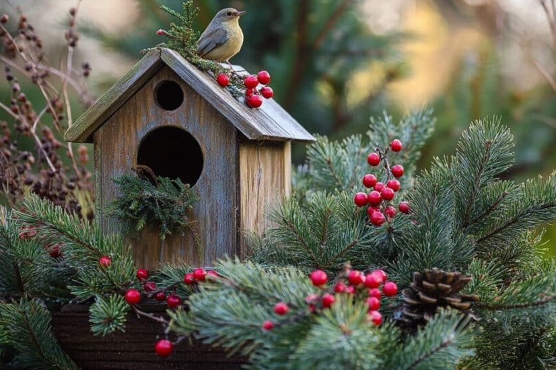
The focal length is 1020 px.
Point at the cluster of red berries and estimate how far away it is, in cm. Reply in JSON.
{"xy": [345, 287], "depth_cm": 81.4}
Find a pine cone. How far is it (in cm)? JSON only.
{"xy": [433, 296], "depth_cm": 85.4}
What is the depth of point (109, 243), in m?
0.937
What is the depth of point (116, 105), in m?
1.014
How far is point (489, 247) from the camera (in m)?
0.975
